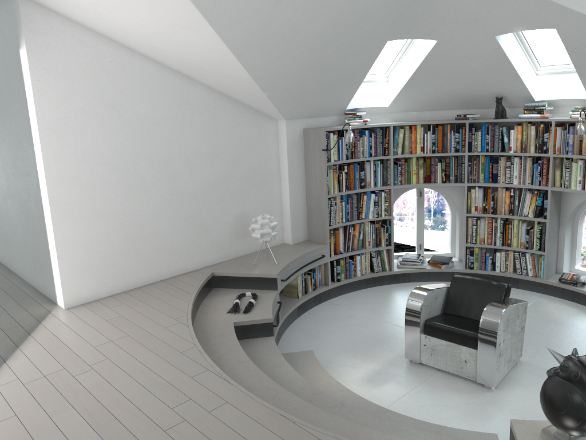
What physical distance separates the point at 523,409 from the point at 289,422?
2141mm

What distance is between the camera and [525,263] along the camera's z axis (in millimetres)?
6141

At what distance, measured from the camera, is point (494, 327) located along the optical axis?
13.3 ft

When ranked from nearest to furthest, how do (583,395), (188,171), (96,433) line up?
(583,395) < (96,433) < (188,171)

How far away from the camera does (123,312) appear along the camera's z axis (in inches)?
170

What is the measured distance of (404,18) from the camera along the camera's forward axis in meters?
4.74

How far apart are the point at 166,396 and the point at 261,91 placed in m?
2.94

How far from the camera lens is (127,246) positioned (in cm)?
479

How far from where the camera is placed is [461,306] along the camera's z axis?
4665mm

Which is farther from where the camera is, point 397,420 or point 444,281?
point 444,281

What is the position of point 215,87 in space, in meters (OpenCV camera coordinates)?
(-0.79, -1.19, 5.16)

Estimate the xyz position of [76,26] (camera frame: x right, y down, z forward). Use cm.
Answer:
(-181, -149, 425)

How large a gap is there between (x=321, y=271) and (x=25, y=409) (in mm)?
3677

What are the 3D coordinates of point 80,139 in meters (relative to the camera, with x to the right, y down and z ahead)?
(-1.83, -0.56, 4.38)

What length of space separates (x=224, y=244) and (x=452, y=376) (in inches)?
104

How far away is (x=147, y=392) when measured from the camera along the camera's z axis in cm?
310

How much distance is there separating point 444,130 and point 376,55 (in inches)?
60.5

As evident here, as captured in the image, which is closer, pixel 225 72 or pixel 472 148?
pixel 225 72

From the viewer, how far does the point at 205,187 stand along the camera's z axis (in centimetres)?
530

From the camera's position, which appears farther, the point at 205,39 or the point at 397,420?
the point at 205,39

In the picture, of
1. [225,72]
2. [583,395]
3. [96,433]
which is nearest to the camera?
[583,395]

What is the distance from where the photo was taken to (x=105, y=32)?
4.34m

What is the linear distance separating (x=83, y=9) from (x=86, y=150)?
1169mm
